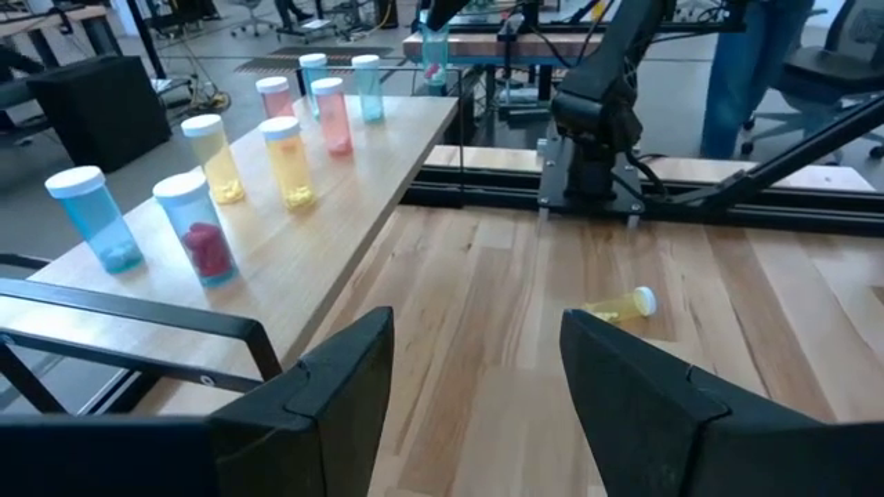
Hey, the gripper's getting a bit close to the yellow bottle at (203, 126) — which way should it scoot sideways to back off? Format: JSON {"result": "right"}
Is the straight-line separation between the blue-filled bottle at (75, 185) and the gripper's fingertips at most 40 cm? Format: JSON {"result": true}
